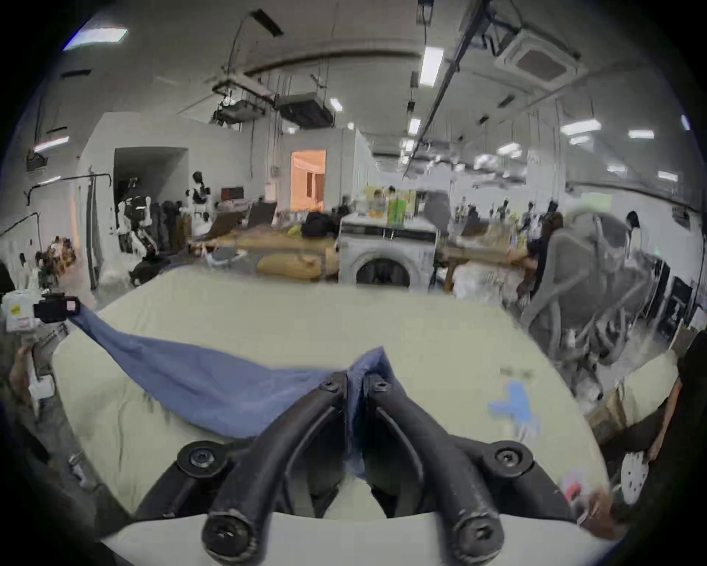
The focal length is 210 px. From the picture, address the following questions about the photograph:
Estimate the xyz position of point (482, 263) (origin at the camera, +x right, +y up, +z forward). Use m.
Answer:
(0.792, 0.123, 1.131)

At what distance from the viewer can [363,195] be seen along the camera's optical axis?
21.953 feet

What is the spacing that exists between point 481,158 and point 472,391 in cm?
892.0

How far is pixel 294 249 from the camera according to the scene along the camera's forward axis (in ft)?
3.576

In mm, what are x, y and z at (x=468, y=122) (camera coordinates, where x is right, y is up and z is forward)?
(4439, 6210, 5676)

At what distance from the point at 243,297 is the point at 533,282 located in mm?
1589

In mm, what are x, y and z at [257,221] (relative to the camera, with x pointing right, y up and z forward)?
(-725, 468, 1433)

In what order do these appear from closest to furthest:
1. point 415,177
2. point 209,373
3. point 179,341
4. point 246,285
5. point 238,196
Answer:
point 209,373, point 179,341, point 246,285, point 238,196, point 415,177

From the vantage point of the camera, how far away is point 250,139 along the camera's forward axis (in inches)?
182.60

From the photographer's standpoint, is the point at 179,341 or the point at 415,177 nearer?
the point at 179,341

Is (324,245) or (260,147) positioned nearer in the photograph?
(324,245)

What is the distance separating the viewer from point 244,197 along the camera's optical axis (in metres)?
5.281

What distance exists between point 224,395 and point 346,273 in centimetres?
106.0

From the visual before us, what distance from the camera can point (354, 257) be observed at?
128.5cm

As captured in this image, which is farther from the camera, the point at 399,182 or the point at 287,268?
the point at 399,182

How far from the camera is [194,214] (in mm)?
2887

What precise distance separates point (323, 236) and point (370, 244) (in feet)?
0.941

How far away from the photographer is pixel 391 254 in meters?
1.236

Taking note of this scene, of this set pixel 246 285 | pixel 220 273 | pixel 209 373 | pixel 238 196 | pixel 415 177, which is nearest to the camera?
pixel 209 373

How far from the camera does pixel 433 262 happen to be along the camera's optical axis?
1227 millimetres

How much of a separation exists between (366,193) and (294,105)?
143.35 inches

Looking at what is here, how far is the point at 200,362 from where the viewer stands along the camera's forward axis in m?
0.445

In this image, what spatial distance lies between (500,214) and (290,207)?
6.360 meters
